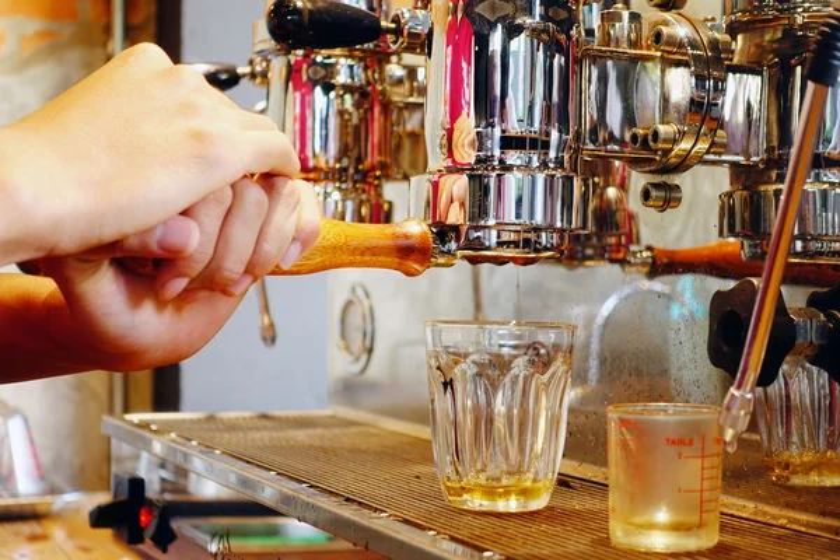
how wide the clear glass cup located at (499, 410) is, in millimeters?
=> 62
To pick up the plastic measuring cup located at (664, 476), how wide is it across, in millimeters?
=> 46
